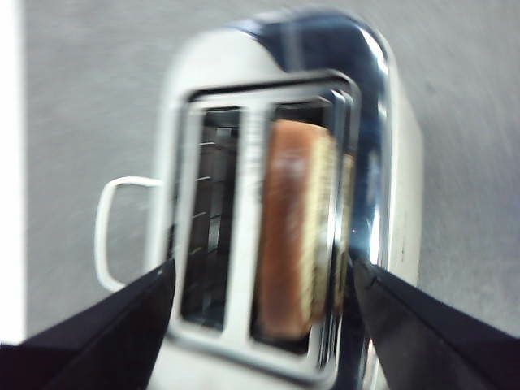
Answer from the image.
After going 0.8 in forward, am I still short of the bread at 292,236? Yes
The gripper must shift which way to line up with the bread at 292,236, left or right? Right.
